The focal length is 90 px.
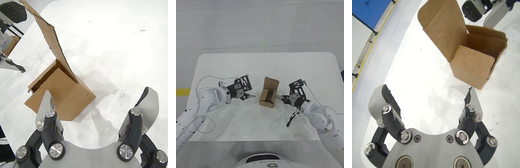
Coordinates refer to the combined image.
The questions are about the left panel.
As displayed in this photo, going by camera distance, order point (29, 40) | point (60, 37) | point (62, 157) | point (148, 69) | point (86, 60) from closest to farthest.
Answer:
point (62, 157) < point (148, 69) < point (86, 60) < point (60, 37) < point (29, 40)

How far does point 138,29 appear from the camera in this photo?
222 mm

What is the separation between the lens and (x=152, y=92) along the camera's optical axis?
86mm

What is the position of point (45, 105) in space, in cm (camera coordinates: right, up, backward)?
(-4.1, -2.4, -10.2)

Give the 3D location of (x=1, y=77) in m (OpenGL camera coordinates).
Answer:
(-0.369, 0.029, -0.450)

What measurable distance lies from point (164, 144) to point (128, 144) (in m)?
0.13

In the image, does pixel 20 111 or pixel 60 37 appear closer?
pixel 20 111

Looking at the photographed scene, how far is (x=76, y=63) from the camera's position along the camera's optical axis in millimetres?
272

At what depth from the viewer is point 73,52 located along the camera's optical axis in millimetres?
296

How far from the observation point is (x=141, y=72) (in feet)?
0.59

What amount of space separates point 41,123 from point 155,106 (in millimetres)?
100

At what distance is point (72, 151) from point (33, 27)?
0.60 meters

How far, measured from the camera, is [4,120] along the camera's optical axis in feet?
1.07

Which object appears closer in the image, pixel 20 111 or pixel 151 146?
pixel 151 146

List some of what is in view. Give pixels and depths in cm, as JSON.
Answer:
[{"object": "carton", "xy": [61, 96], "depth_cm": 15.3}]

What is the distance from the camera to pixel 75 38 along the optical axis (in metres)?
0.32

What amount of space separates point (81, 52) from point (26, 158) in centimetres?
26.0

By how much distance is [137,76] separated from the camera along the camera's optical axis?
0.598ft
